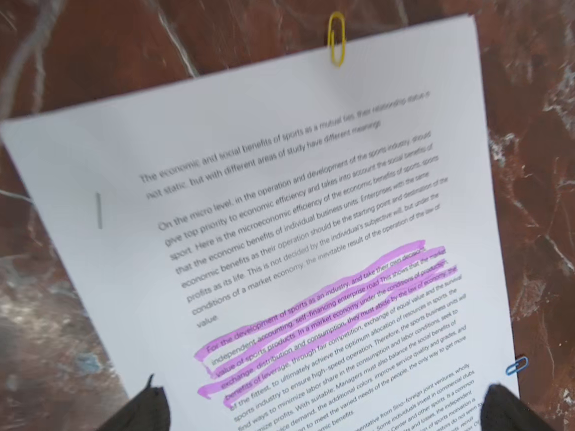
(1) Is the horizontal gap from the blue paperclip at (520, 364) to the right edge bigger than half the image width?
Solution: No.
(2) If the blue paperclip at (520, 364) were turned to face the gold paperclip at (338, 15), would it be facing to the right or left in the photo?
Solution: Left.
(3) If the two objects were slid sideways until they lined up along the camera's line of sight, which would block the other from view, the gold paperclip at (338, 15) or the blue paperclip at (520, 364)?
Solution: The gold paperclip.
